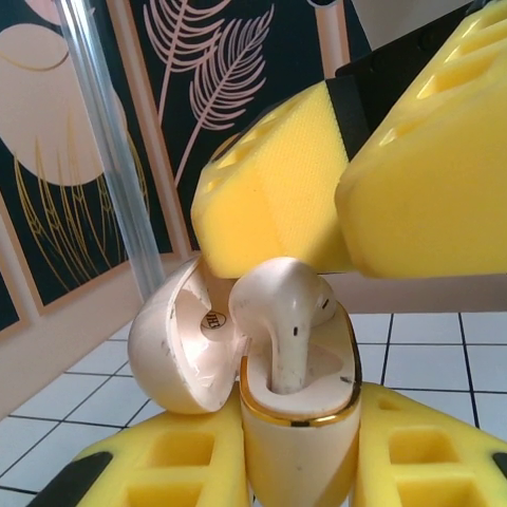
From what you can see, is the lid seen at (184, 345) narrow enough to fit between fingers opened to 0.9 centimeters?
Answer:
Nope.
Horizontally in the photo, is the path from the earbud to the lid to the right or to the left?
Answer:
left
